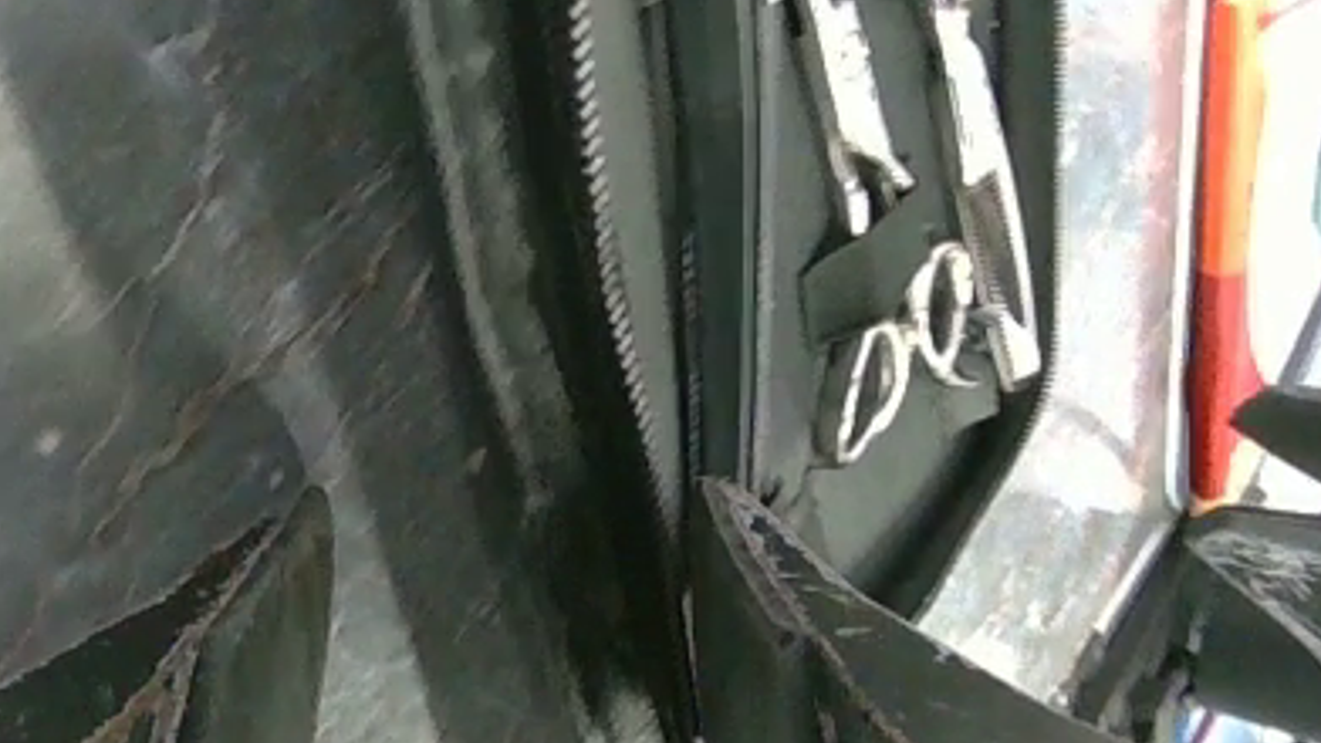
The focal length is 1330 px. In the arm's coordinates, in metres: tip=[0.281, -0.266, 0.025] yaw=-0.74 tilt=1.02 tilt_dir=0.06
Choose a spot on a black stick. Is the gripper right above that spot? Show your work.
Black stick: pixel (677, 42)
Going straight down, the gripper lands at: (384, 478)
Gap right in the picture ≈ 0.038 m
Gap up in the picture ≈ 0.053 m
Picture right, in the arm's axes = (cos(yaw), sin(yaw)) = (cos(-0.74), sin(-0.74)) = (0.738, -0.674)
Picture up, in the arm's axes = (-sin(yaw), cos(yaw)) = (0.674, 0.738)
Move = gap right × picture right + gap up × picture up = 0.038 × (0.738, -0.674) + 0.053 × (0.674, 0.738) = (0.064, 0.014) m
New position = tip + move = (0.281, -0.266) + (0.064, 0.014) = (0.345, -0.252) m
Distance to move = √(0.064² + 0.014²) = 0.066 m
Lined up (within 0.02 m)? 0.066 ≥ 0.02, so no
